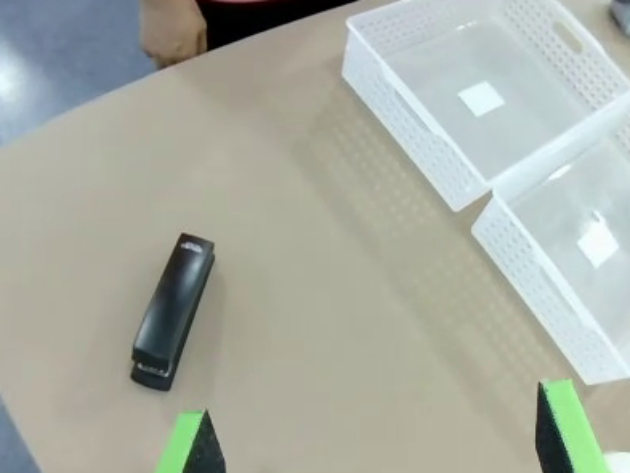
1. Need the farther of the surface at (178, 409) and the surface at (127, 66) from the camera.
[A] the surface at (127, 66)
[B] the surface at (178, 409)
A
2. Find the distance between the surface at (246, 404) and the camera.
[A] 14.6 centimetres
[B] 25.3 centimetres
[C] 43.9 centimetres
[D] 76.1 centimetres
C
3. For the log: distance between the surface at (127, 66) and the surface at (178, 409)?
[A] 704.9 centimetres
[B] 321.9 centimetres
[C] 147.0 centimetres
C
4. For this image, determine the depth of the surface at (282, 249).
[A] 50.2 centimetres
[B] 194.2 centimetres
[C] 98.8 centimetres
A
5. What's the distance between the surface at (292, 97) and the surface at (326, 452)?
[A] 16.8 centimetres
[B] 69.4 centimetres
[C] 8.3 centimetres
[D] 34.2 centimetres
D
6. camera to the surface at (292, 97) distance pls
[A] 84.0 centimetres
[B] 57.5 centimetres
B
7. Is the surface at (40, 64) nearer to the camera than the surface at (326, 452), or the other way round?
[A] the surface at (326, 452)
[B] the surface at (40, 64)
A
